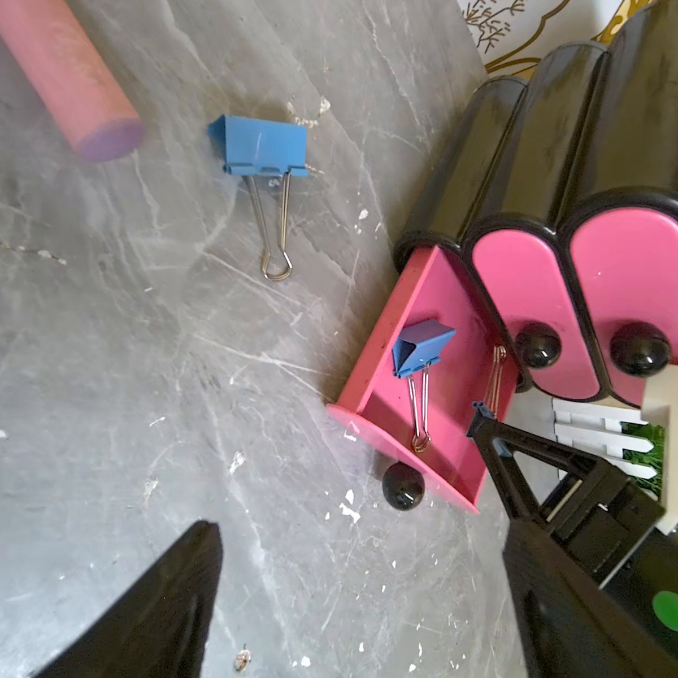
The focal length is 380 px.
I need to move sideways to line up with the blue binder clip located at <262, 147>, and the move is 5.0 centimetres left.
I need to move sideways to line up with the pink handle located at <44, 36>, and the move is 10.4 centimetres left.
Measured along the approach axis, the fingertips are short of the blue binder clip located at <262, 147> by 15.6 centimetres.
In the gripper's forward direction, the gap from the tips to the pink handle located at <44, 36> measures 9.0 centimetres.
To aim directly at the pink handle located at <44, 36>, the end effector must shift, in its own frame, up.
